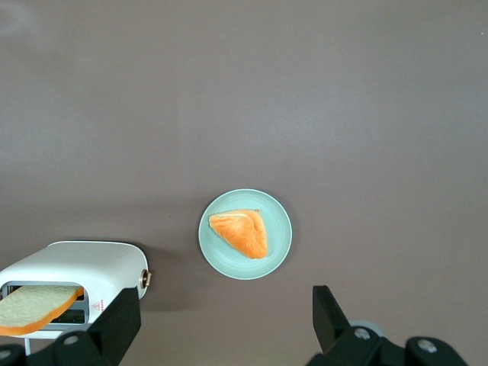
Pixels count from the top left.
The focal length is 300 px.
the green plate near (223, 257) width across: 201 millimeters.
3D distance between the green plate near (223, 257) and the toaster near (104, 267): 240 millimeters.
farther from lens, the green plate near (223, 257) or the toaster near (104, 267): The green plate.
